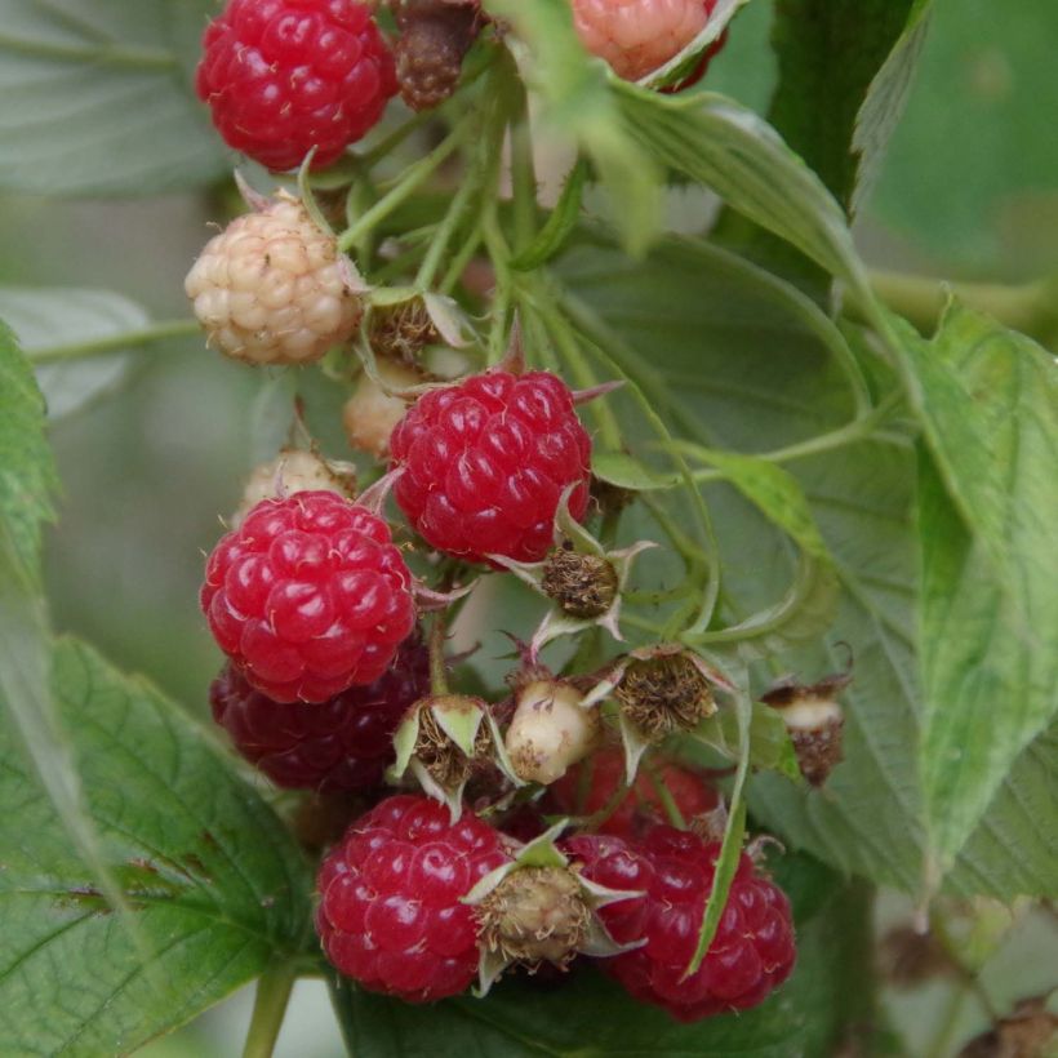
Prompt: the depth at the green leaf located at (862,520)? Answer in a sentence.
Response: The camera sees the green leaf located at (862,520) at a depth of 23.2cm.

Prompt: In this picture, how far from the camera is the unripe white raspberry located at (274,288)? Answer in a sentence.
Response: The unripe white raspberry located at (274,288) lies at roughly 20.3cm from the camera.

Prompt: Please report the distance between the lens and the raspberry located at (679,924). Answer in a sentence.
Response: The raspberry located at (679,924) is at a depth of 20.9cm.

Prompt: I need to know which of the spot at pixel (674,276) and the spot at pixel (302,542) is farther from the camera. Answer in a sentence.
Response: Ranking the spot at pixel (674,276) and the spot at pixel (302,542) by depth, the farther comes out as the spot at pixel (674,276).

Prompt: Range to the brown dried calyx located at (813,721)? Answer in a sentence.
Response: The photo places the brown dried calyx located at (813,721) at a depth of 21.5cm.

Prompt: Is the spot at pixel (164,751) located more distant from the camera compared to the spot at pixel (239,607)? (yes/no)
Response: yes

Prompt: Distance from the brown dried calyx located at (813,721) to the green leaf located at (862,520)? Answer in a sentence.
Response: distance from the green leaf located at (862,520) to the brown dried calyx located at (813,721) is roughly 2.5cm

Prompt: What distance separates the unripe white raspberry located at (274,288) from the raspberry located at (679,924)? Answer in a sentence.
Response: A straight line from the unripe white raspberry located at (274,288) to the raspberry located at (679,924) would be 6.1cm long.

